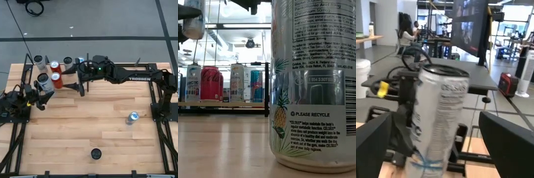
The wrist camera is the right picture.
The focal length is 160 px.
Is the can located at (435, 118) beyond where the jaws end up after a 10 cm advance along their pointing direction?

no

